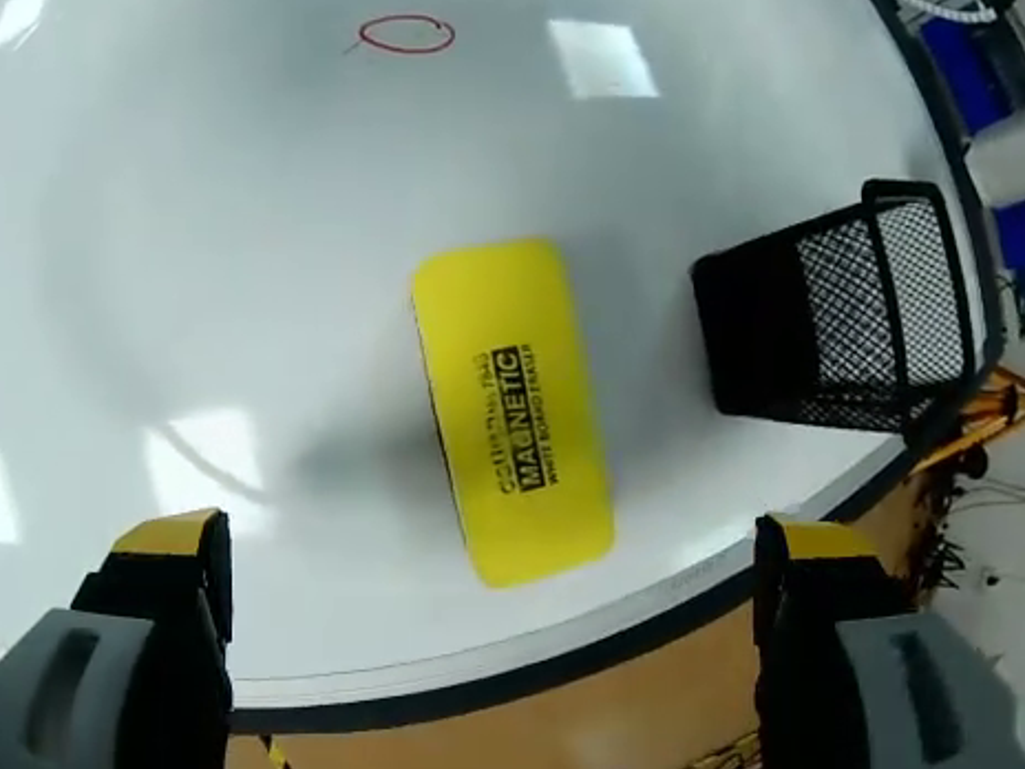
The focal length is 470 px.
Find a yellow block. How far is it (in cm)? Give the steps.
Location: (504, 352)
Edges: (437, 426), (589, 396)
Apparent span = sqrt((589 - 437)^2 + (426 - 396)^2) = 155 px
True span: about 4.9 cm
Depth = focal length * true span / apparent span = 470 * 4.9 / 155 = 14.9 cm
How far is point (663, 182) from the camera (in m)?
0.19
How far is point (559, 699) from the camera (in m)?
0.16
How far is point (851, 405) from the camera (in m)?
0.12
